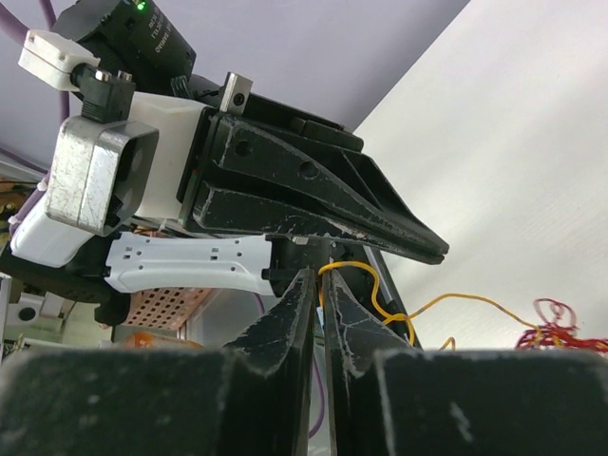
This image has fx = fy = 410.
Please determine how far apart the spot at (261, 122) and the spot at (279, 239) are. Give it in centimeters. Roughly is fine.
Roughly 28 centimeters in a straight line.
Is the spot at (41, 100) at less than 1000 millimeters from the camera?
yep
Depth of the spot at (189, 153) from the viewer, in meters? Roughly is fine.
Depth: 0.20 meters.
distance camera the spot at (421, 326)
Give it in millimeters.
The spot at (421, 326) sits about 466 millimeters away.
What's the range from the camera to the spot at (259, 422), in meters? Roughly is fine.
I'd say 0.04 meters.
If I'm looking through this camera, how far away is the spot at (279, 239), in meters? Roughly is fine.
0.48 meters or so.
